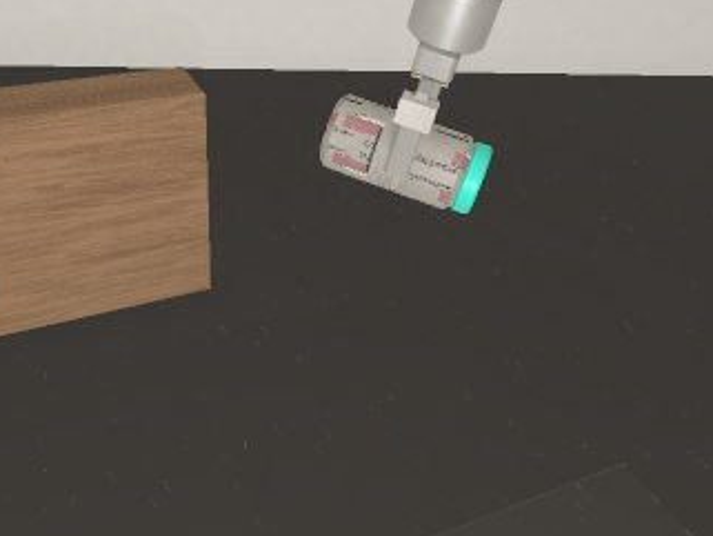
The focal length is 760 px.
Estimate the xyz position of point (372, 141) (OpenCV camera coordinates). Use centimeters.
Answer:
(1.2, -10.4, 61.9)

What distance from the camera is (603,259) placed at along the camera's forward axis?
2273 millimetres

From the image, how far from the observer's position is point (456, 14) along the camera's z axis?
53.7 centimetres

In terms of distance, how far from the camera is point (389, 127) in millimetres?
621

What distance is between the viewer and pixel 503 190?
2.559 meters

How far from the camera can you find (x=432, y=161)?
617mm

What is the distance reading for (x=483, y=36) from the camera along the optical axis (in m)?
0.558

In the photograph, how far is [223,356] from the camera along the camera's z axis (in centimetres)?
179.0

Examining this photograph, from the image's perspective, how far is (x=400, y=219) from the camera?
2.358 meters

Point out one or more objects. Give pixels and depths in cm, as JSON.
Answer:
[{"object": "jar", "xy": [432, 165], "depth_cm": 61.7}]
